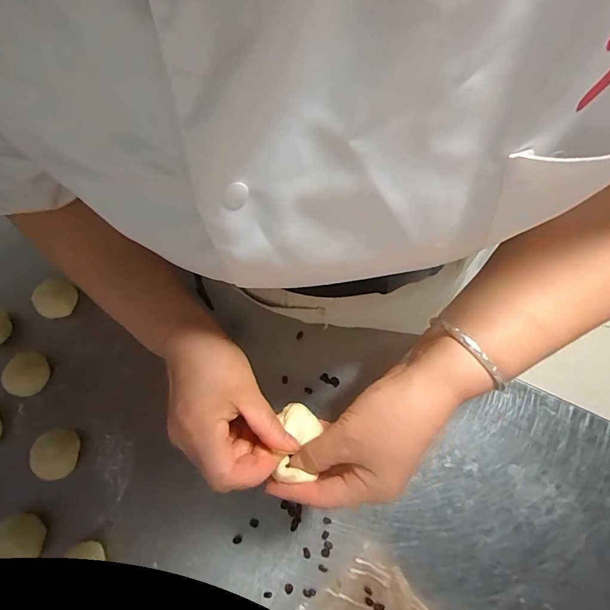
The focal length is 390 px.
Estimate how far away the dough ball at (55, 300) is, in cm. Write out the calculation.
Endpoints: (31, 297), (79, 297)
Actual size: about 6.5 cm
Size in the image = 79 - 31 = 48 px
Distance = focal length * actual size / size in the image = 390 * 6.5 / 48 = 52.8 cm
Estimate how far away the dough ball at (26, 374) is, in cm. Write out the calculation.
Endpoints: (1, 375), (51, 374)
Actual size: about 6.4 cm
Size in the image = sqrt((51 - 1)^2 + (375 - 374)^2) = 50 px
Distance = focal length * actual size / size in the image = 390 * 6.4 / 50 = 49.9 cm
